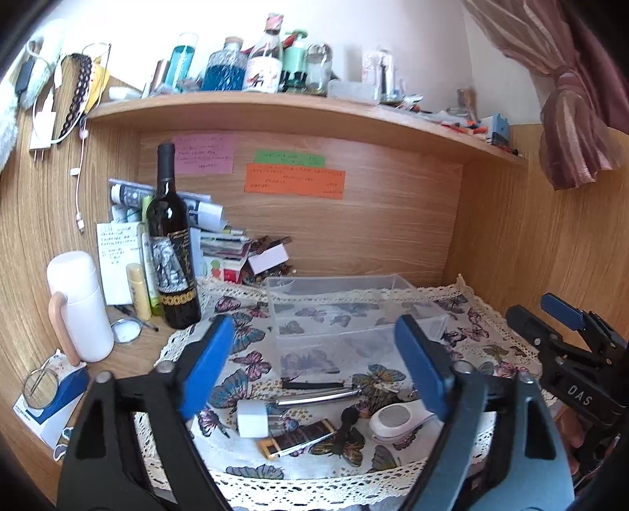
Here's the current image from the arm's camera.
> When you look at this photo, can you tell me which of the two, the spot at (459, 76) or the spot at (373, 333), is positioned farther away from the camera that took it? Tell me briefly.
It would be the spot at (459, 76).
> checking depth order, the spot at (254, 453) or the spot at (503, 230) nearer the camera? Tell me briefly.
Pretty sure it's the spot at (254, 453).
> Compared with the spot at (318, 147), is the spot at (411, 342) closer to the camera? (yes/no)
Yes.
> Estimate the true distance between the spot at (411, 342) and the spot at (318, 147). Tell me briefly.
approx 44.9 cm
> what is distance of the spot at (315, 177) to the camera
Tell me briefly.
Looks like 48.1 cm.
